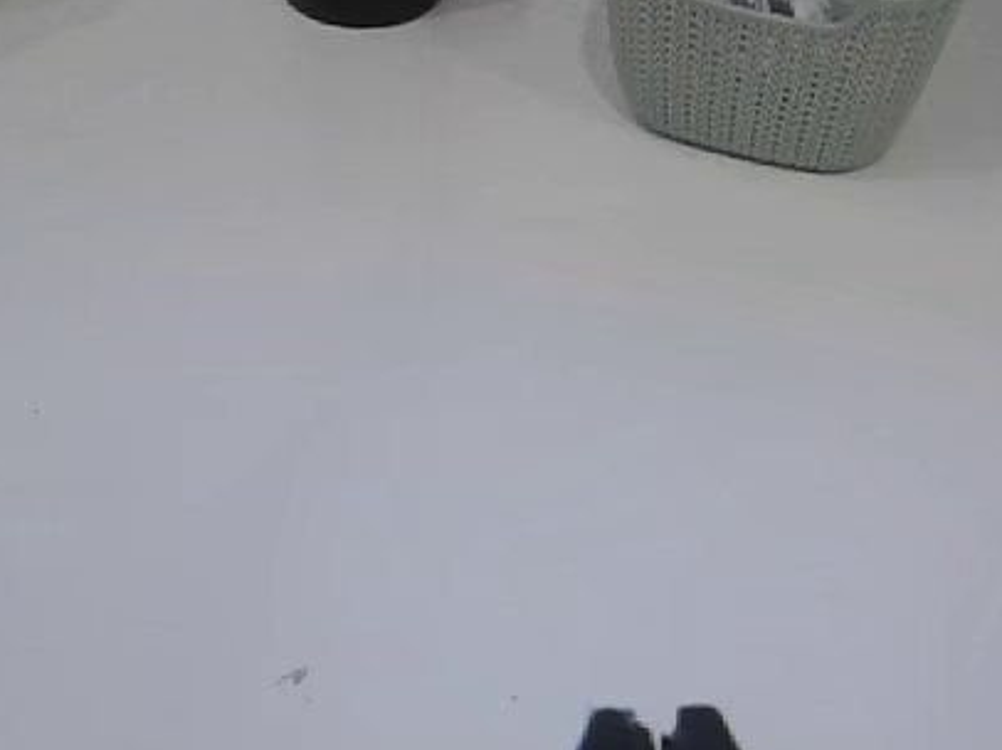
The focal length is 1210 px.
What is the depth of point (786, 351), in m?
0.467
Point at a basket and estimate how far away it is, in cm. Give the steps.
Location: (731, 80)
Edges: (615, 59), (934, 59)
Span in pixels = 934 - 615 = 319 px
Real span ≈ 13.5 cm
Distance = focal length × real span / span in pixels = 1210 × 13.5 / 319 = 51.2 cm
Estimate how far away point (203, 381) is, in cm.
43.1
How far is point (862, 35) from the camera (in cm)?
48.0
